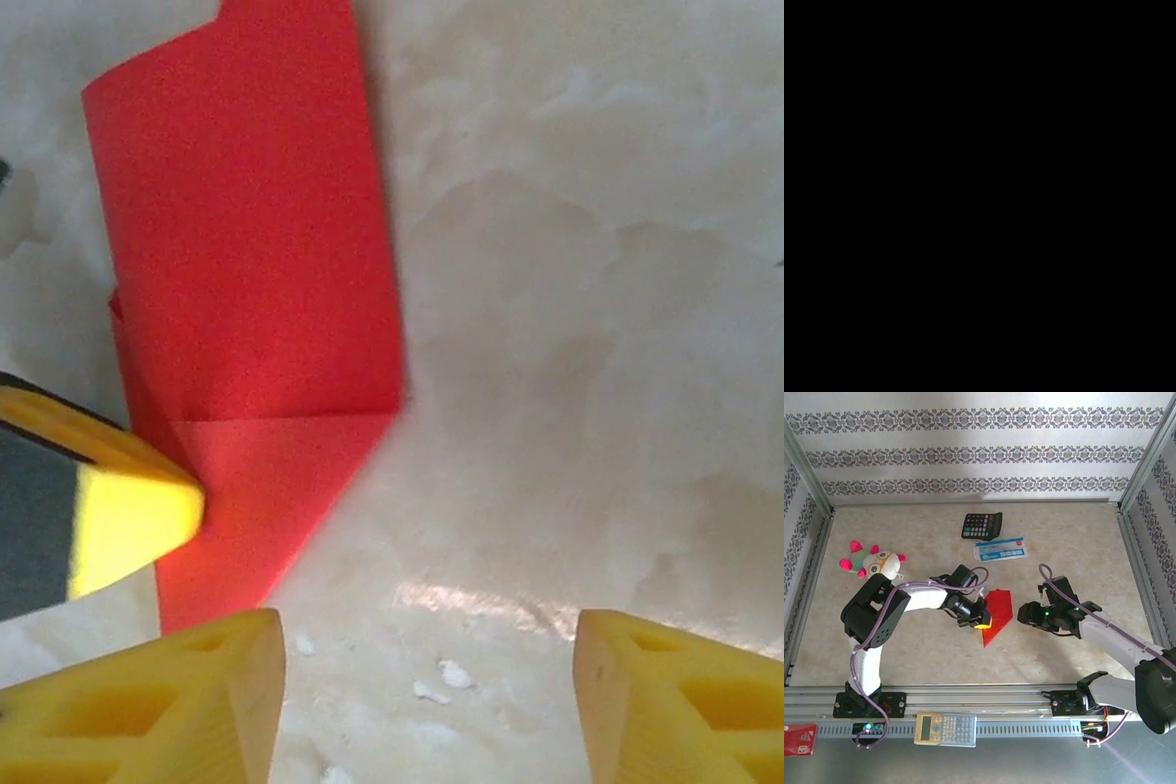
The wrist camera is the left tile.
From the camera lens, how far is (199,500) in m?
0.19

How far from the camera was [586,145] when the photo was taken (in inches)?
4.80

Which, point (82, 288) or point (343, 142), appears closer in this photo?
point (343, 142)

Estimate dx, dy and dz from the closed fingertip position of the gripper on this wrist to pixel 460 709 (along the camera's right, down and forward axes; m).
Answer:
(0.011, 0.040, 0.060)

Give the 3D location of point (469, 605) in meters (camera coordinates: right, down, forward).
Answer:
(0.018, 0.050, 0.148)

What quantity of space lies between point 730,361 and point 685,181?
0.03 m

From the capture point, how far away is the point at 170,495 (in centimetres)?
17.7

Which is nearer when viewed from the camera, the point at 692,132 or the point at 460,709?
the point at 692,132

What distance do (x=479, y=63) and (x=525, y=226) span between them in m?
0.04

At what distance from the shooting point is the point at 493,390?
13.9 centimetres

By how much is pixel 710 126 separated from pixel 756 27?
1.7 cm

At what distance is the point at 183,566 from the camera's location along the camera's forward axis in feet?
0.65

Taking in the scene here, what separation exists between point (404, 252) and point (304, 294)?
0.099 feet

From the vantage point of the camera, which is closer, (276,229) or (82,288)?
(276,229)

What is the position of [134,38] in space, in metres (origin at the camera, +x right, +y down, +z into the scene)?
(-0.073, -0.101, 0.186)

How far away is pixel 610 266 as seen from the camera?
0.12 m

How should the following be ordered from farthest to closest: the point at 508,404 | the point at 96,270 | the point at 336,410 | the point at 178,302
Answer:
1. the point at 96,270
2. the point at 178,302
3. the point at 336,410
4. the point at 508,404

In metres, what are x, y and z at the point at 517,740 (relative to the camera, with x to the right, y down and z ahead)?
(0.029, 0.081, 0.145)

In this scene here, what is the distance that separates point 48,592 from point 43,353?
0.10 meters

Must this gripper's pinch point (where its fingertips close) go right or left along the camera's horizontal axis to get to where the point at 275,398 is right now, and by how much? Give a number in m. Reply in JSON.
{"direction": "left", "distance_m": 0.036}

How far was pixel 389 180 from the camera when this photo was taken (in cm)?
14.7

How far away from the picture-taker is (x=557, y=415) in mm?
131

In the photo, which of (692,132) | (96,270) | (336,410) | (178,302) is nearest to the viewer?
(692,132)

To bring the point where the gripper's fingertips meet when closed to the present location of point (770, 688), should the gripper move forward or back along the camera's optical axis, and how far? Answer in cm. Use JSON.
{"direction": "back", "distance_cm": 2.7}

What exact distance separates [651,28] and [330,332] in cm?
9.3

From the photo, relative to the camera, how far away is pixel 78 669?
73mm

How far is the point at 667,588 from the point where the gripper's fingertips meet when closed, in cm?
5.7
